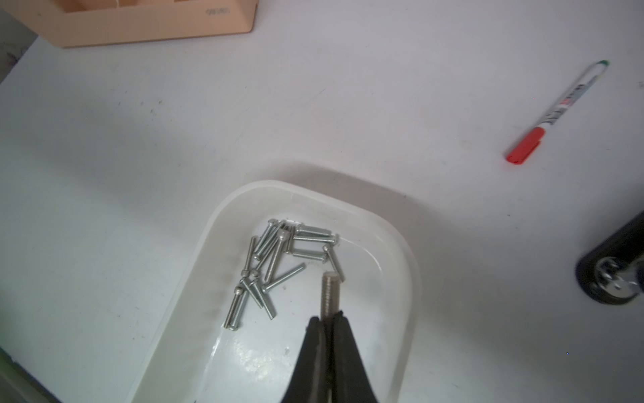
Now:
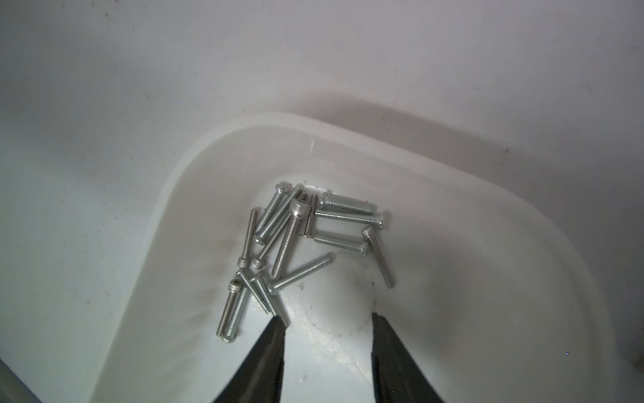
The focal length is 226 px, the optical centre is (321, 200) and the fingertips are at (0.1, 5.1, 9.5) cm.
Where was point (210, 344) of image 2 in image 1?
[219, 334]
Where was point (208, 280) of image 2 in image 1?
[219, 286]
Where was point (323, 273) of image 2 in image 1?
[298, 277]
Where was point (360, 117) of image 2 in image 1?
[321, 177]
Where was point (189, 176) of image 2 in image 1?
[218, 221]
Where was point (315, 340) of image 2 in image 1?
[293, 324]
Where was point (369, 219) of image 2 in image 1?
[327, 239]
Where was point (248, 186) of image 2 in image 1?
[250, 222]
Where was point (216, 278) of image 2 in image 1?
[224, 284]
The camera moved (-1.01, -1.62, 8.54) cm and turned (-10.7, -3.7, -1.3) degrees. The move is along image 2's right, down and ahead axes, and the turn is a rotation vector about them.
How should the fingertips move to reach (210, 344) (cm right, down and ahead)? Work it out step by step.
Same point in image 1: (219, 334)
Lens distortion: small
Without the rotation = (219, 334) rotated by (10.7, 3.7, 1.3) degrees = (241, 278)
Parallax in y = 278 - 344 = -66 px
Pixels from centre = 278 - 200 = 78 px
Depth = (focal length * move down - pixels from centre * move ahead) / parallax = (226 * (-1.62) - 78 * 8.54) / (-66) = (-366.12 - 666.12) / (-66) = -1032.24 / (-66) = 15.6 cm
Right of the camera ≈ -7.7 cm
Down from the camera ≈ 9.2 cm
Offset = (right, down, depth) - fingertips = (-7.7, 9.2, 15.6) - (0.1, 5.1, 9.5) = (-7.8, 4.1, 6.1) cm
Would the fingertips close on that exact spot? no
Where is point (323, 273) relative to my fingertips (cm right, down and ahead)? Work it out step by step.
Same point in image 1: (298, 277)
Lens distortion: small, but non-square pixels can throw off triangulation
Depth ≈ 14.4 cm
Right of the camera ≈ 0.1 cm
Down from the camera ≈ 4.3 cm
Offset = (right, down, depth) - fingertips = (0.1, 4.3, 14.4) - (0.1, 5.1, 9.5) = (0.0, -0.8, 4.9) cm
Would the fingertips close on that exact spot? no
